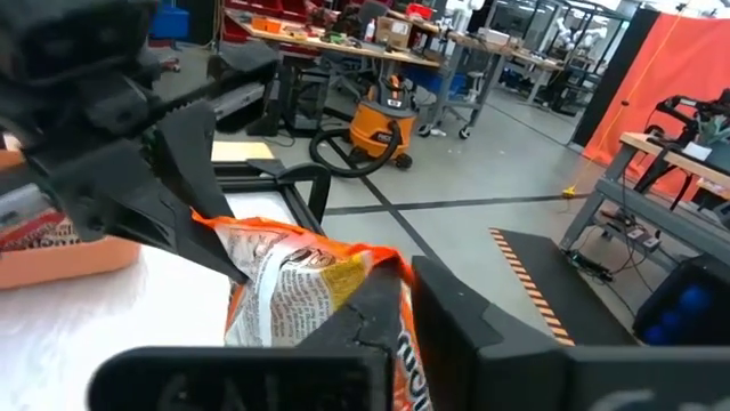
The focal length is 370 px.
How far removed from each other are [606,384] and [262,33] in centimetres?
285.4

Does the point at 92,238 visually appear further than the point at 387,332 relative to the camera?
Yes

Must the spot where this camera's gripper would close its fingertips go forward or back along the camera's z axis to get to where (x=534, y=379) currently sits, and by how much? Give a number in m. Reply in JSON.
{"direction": "back", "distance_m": 0.068}

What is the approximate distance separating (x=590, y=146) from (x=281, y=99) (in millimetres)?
3532

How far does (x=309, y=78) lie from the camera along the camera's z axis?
274.9 centimetres

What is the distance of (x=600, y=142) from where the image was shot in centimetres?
411.0

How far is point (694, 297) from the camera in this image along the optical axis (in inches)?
64.41

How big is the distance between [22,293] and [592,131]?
16.398 ft

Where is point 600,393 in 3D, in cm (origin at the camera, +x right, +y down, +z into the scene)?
(2.3, 1.8, 3.6)

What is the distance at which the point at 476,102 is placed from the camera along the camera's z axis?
371.9 centimetres

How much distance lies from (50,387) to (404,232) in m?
1.893

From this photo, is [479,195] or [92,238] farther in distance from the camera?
[479,195]

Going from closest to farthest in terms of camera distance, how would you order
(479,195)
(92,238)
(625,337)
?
1. (92,238)
2. (625,337)
3. (479,195)

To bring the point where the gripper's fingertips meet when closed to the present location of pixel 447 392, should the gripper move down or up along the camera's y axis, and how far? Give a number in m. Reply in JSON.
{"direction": "down", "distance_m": 0.018}

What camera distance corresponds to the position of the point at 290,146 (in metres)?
2.714

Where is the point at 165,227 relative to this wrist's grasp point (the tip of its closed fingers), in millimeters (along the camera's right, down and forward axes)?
(-96, -10, 48)

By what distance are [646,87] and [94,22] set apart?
169.02 inches

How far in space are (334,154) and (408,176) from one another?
0.579 m

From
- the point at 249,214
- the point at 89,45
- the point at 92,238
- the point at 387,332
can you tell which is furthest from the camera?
the point at 249,214

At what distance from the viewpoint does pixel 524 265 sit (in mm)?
2143

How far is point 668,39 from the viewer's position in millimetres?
3232

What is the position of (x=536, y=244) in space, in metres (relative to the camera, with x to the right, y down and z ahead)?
(1.103, 0.246, 2.391)

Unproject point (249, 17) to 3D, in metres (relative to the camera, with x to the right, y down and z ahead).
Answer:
(-0.874, -1.410, 2.742)

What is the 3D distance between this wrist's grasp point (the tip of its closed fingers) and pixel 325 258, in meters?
0.025

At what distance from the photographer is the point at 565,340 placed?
1.682 m

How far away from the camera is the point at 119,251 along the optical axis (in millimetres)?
370
